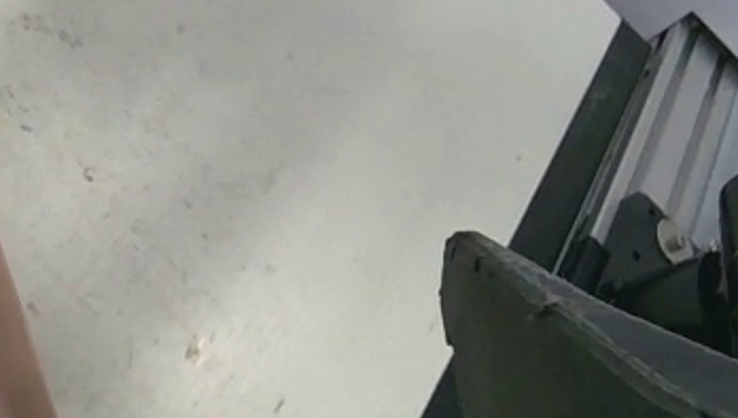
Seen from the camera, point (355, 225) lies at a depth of 43.9cm.
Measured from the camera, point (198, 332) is 36.4cm away.
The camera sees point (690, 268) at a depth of 47.8cm.
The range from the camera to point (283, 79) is 44.8cm.
